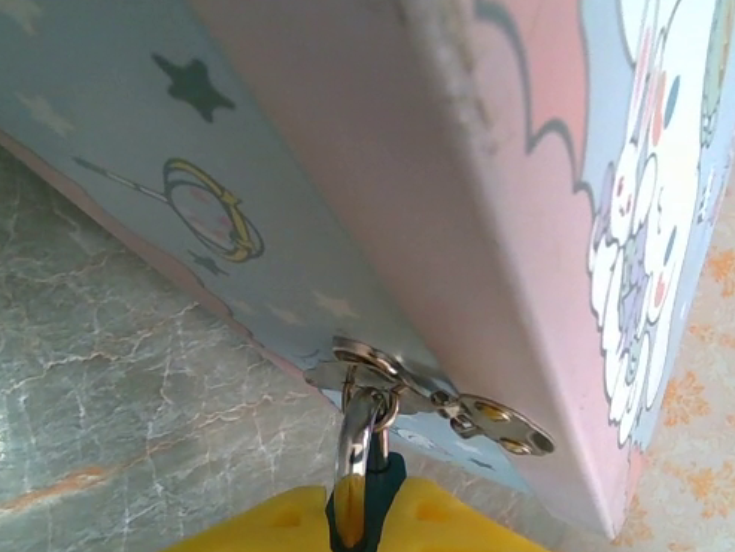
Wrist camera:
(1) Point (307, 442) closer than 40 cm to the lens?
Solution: Yes
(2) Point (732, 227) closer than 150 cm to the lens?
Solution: Yes
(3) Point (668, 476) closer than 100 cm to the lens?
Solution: Yes
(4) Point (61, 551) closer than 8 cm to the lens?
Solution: No
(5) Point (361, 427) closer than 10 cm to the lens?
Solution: Yes
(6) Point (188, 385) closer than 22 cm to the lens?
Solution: Yes
